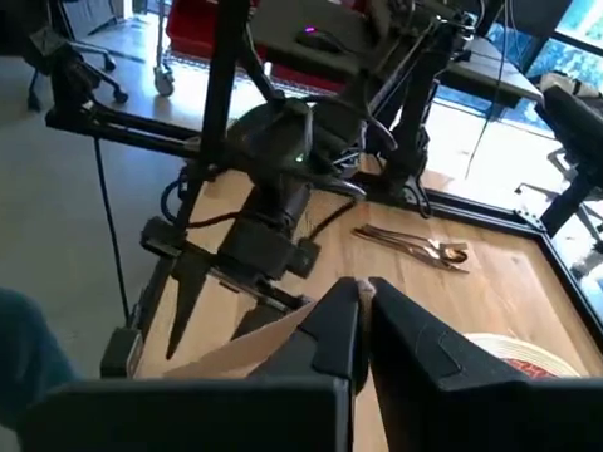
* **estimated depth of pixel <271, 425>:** 3 cm.
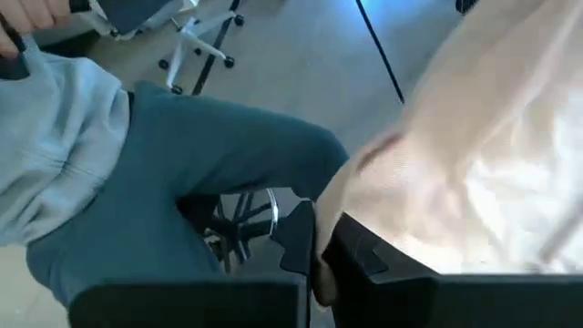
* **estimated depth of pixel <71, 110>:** 43 cm.
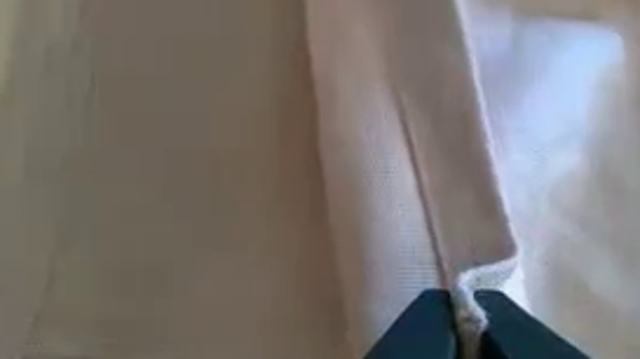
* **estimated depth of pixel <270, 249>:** 16 cm.
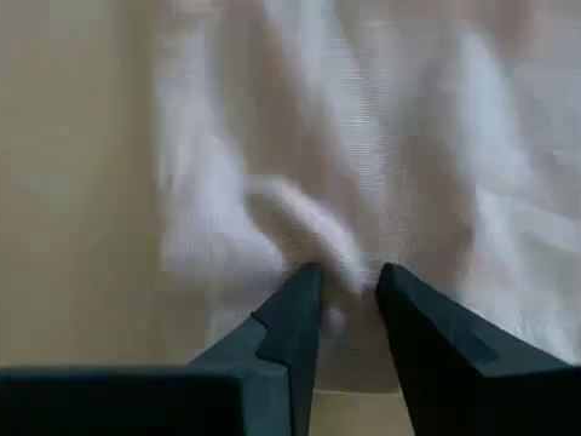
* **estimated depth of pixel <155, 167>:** 11 cm.
